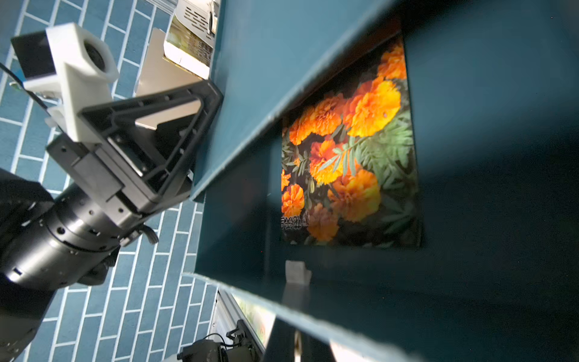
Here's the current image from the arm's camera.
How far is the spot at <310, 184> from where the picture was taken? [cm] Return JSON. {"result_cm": 13.1}
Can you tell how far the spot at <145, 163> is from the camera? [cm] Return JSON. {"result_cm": 13.3}
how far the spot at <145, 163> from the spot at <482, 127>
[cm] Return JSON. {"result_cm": 17.3}
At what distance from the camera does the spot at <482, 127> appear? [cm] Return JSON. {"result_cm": 6.9}
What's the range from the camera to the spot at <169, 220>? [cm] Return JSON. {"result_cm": 61.0}
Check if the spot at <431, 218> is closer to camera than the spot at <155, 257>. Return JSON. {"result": true}
